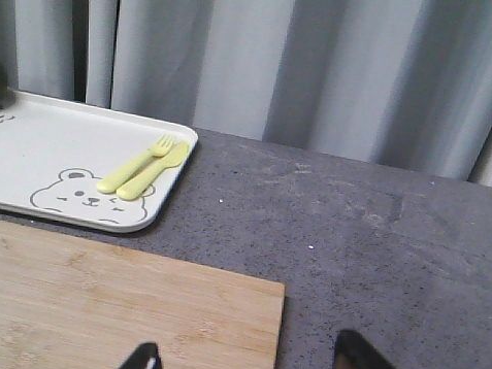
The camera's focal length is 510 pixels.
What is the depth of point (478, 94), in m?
0.688
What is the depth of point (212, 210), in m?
0.551
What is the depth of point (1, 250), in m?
0.413
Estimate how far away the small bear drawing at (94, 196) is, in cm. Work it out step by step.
True size ≈ 10.5 cm
Edges: (48, 185), (146, 209)
Size in pixels = √((146 - 48)² + (209 - 185)²) = 101 px
Depth = focal length · true size / size in pixels = 510 · 10.5 / 101 = 53.0 cm
